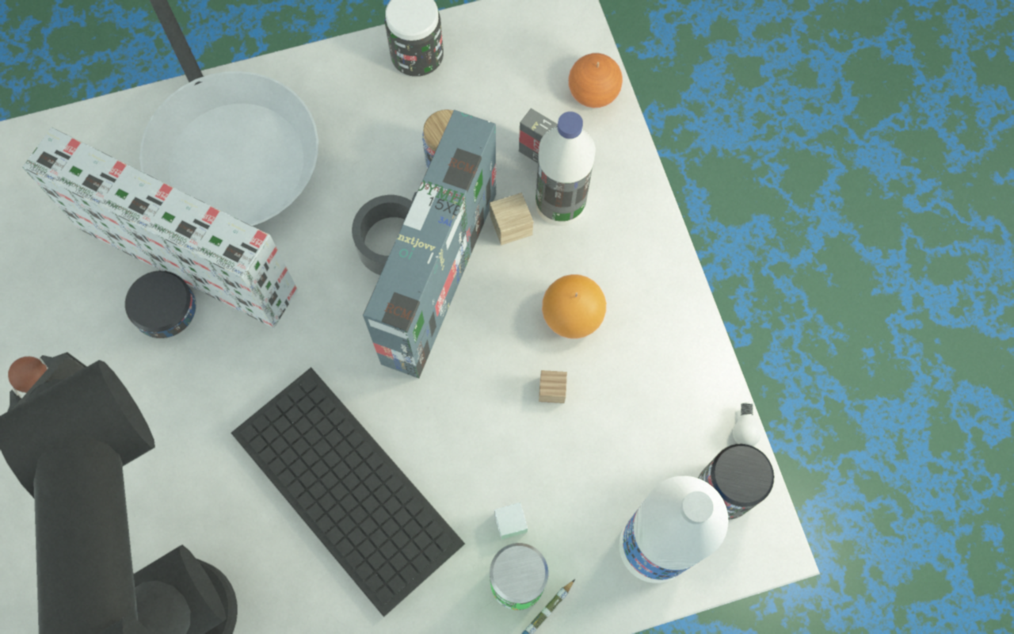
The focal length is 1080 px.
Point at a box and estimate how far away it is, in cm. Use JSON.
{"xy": [164, 227], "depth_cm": 126.9}
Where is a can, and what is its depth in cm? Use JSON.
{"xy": [740, 478], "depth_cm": 125.2}
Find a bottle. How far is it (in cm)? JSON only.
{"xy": [673, 529], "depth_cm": 107.5}
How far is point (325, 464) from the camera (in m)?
1.35
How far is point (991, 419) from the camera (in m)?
2.06
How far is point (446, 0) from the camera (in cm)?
236.1
